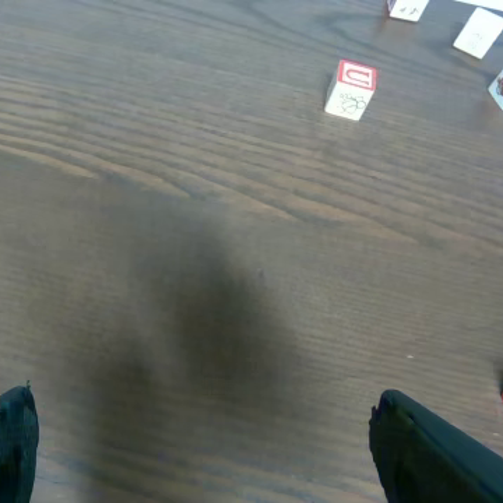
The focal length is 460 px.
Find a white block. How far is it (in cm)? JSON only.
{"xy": [486, 23], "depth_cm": 42.5}
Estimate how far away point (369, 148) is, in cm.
35.2
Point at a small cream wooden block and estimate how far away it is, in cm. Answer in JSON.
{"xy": [352, 85], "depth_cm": 34.5}
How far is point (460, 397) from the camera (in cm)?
25.5
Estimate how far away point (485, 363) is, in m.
0.268
